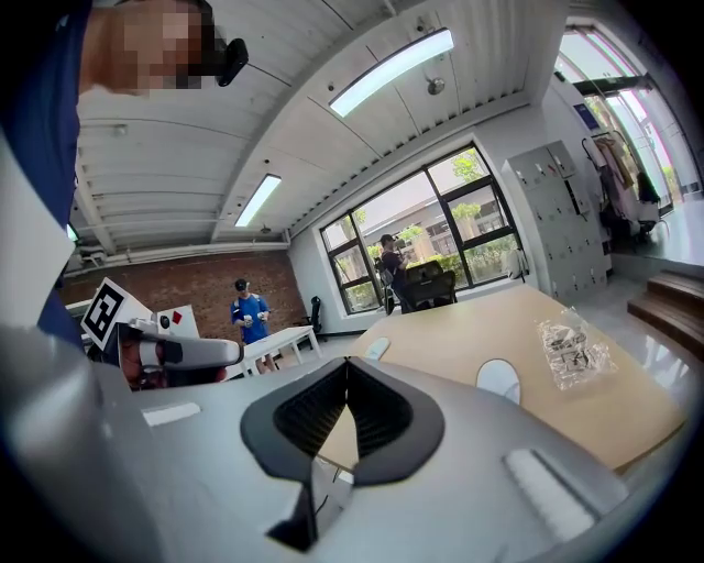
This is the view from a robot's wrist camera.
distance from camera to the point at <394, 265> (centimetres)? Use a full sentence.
The distance between the lens and the point at <394, 265> is 220.8 centimetres.
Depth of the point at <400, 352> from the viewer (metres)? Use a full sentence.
The point at <400, 352> has a depth from the camera of 0.621 metres.
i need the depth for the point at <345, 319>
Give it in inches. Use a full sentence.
Seen from the camera, the point at <345, 319> lies at a depth of 133.7 inches.
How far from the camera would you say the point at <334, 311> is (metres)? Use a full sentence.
Along the camera's viewing axis, the point at <334, 311> is 3.535 metres out.
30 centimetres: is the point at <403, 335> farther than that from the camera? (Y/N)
Y.
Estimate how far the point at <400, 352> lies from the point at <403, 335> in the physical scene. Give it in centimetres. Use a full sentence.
The segment joining the point at <403, 335> and the point at <400, 352> has a length of 16.5 centimetres.
